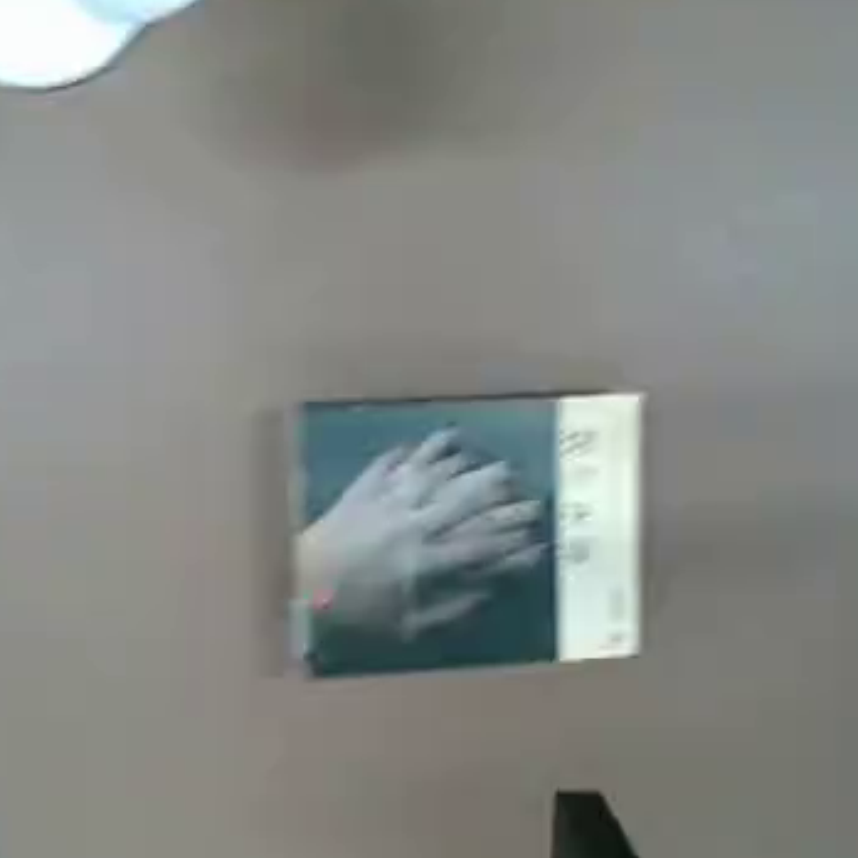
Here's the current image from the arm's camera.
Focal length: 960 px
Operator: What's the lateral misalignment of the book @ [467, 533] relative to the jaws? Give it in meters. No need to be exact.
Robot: 0.09 m to the right, approximately.
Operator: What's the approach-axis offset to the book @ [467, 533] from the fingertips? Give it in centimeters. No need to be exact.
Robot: About 42 cm, forward only.
